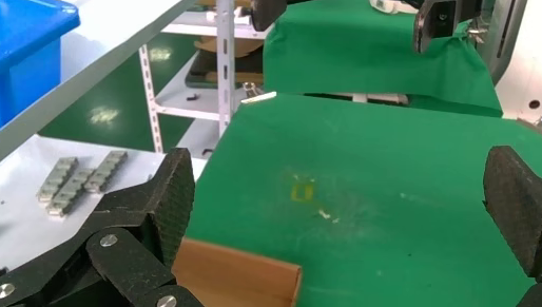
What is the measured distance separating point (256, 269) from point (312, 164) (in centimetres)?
26.4

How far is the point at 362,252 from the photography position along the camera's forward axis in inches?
23.83

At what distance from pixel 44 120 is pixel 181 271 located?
0.27 m

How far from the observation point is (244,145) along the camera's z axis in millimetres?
797

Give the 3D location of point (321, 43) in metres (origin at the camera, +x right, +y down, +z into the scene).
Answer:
(0.153, -0.332, 1.367)

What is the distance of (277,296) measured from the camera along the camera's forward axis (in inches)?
21.44

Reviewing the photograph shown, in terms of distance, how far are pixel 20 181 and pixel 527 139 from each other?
954 millimetres

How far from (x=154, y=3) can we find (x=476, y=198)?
53.2 cm

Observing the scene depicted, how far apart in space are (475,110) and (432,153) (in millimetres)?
674

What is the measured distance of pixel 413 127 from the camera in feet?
2.76

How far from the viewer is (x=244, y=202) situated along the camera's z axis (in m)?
0.69

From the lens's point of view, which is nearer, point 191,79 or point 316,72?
point 316,72

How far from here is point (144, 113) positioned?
2.39 m

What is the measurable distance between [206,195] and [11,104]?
38.8 cm

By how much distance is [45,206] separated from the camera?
85.3 cm

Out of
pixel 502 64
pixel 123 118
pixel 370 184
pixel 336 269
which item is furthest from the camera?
pixel 123 118

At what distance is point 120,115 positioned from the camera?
7.765ft

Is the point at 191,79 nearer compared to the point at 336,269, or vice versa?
the point at 336,269

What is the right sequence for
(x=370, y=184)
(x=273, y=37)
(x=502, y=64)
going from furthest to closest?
(x=502, y=64) → (x=273, y=37) → (x=370, y=184)

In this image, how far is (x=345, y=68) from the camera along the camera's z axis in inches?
55.00

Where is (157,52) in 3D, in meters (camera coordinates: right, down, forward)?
(-0.716, -0.648, 2.958)

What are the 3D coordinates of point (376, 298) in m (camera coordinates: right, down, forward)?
(0.128, 0.173, 0.550)

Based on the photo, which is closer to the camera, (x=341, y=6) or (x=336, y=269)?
(x=336, y=269)
